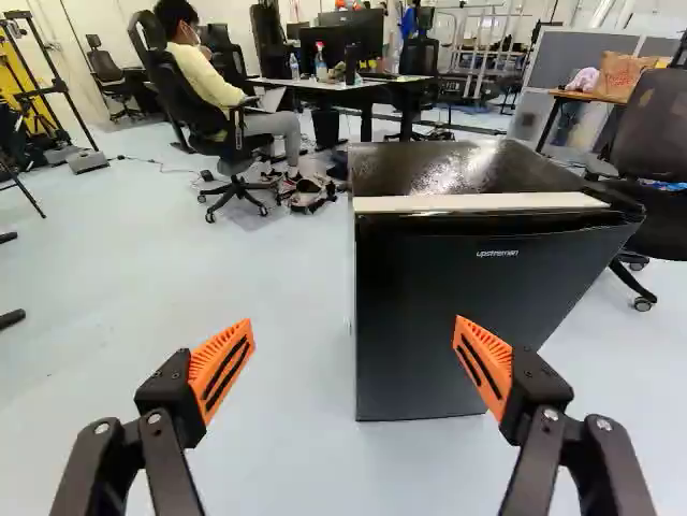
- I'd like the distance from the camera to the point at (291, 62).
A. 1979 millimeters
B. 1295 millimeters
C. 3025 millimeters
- A.
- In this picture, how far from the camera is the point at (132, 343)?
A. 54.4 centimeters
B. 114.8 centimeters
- B.
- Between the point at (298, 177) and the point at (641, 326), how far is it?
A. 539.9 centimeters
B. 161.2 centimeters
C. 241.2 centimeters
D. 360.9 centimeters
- C.
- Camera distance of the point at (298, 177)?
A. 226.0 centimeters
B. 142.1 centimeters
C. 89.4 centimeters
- A.
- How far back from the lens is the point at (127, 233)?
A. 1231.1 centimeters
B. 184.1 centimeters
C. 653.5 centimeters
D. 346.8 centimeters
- B.
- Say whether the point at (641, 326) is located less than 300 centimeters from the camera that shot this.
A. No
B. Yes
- B.
